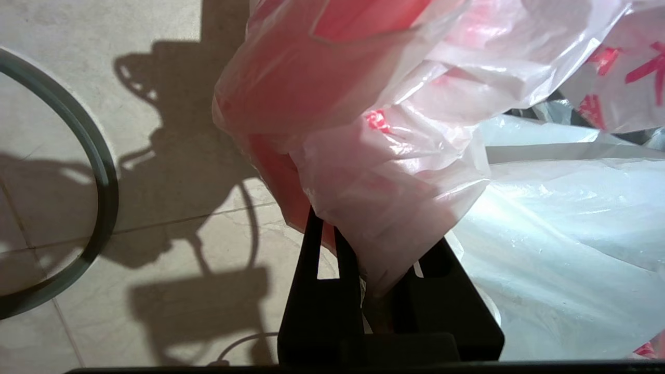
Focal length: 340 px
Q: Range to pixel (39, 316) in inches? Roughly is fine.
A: The distance between the lens and pixel (39, 316) is 14 inches.
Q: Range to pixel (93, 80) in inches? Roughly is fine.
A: The distance between the lens and pixel (93, 80) is 12 inches.
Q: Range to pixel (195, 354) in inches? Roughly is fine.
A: The distance between the lens and pixel (195, 354) is 16 inches.
